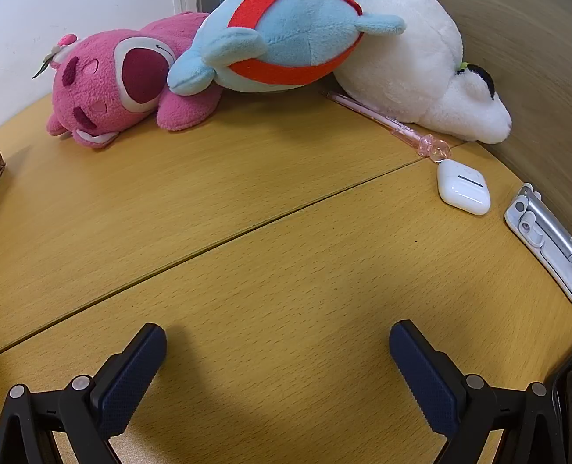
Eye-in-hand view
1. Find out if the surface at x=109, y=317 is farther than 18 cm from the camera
no
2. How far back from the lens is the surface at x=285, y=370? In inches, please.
3.6
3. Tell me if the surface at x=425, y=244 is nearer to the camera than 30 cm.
yes
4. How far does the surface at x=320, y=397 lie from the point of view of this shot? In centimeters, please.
8.7
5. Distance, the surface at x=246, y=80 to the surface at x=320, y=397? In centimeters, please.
18.0
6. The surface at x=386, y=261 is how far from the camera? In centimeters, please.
12.2
